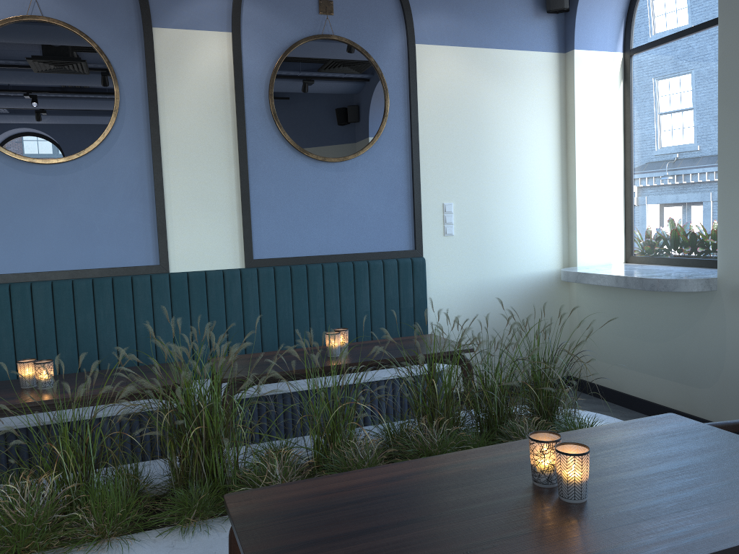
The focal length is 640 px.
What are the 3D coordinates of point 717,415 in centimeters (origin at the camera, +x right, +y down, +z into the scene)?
(214, 85, 393)

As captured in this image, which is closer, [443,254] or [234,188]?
[234,188]

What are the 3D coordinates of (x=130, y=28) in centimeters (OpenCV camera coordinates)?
(-146, -153, 393)

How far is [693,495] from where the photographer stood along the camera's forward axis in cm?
148

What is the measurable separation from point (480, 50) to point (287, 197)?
186 cm

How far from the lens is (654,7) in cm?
479

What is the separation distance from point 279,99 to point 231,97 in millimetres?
317

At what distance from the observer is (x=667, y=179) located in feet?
15.7

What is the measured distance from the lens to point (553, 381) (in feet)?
9.08

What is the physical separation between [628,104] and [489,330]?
2.11 metres

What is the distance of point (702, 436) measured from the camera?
6.12ft

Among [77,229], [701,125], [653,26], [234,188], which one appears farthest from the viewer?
[653,26]

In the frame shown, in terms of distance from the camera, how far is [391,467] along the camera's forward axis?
1.72 metres

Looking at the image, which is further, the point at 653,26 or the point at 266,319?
the point at 653,26

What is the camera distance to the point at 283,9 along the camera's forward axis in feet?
13.9

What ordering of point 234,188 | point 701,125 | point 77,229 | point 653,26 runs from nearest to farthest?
point 77,229
point 234,188
point 701,125
point 653,26

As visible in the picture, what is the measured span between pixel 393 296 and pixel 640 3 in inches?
117

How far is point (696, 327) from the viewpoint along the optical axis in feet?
13.2

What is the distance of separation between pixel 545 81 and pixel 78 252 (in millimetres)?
3599

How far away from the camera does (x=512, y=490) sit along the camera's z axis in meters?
1.54

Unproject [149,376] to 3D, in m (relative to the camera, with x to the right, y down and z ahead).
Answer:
(-1.01, 0.46, 2.94)

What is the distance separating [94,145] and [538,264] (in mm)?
3304

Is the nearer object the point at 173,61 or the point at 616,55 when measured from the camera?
the point at 173,61
